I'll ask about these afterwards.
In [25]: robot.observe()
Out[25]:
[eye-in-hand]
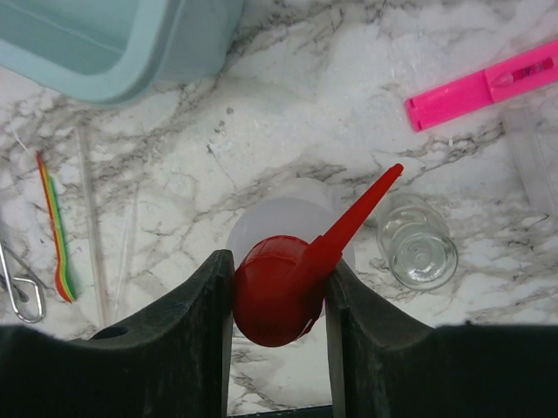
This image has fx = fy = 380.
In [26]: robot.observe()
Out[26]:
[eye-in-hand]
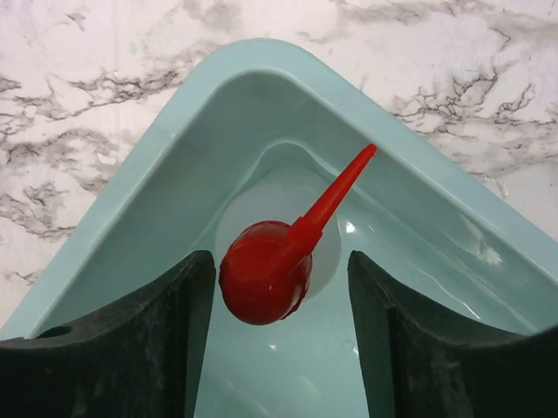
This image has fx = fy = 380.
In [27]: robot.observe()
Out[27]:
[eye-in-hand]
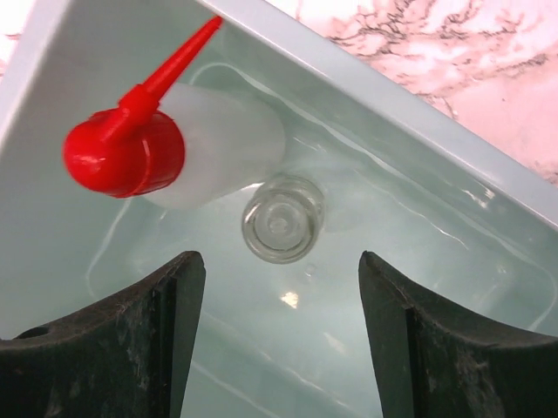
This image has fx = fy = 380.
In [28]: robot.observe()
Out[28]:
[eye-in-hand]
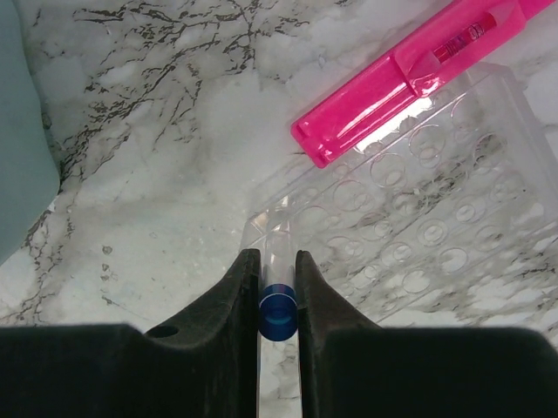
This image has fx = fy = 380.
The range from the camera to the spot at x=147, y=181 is 8in.
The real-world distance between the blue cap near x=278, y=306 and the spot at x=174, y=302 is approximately 5in.
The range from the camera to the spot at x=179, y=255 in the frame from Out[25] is 13in.
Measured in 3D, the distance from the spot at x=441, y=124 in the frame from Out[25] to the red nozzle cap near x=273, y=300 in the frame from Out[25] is 9in.
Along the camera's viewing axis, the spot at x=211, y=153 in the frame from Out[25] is 12in out.
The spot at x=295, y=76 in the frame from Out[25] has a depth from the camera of 11in.
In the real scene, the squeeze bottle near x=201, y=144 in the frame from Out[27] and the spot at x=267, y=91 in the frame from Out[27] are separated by 4in, point to point.
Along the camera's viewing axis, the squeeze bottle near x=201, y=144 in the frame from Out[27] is 6in out.
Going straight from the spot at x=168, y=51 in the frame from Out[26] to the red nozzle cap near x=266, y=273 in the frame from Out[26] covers 9in.
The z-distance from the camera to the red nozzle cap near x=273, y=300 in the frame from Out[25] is 5in.
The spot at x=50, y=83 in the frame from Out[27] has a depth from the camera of 6in.
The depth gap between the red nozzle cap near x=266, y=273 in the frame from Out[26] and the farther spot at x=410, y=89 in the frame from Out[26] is 6in.
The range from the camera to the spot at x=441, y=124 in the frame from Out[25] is 11in.
